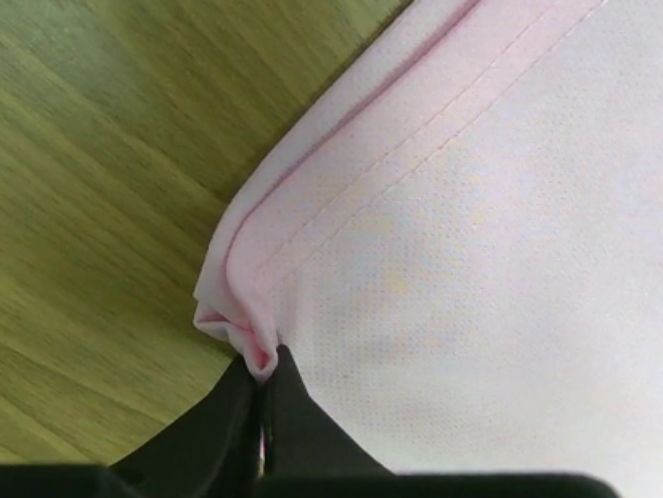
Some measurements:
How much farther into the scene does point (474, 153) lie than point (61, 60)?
2.0 cm
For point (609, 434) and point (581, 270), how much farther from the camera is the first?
2.8 cm
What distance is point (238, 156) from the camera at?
12.4 cm
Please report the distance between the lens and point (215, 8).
10.9 cm
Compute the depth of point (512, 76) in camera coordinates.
12.3 cm
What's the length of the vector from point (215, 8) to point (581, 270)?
9.8 cm
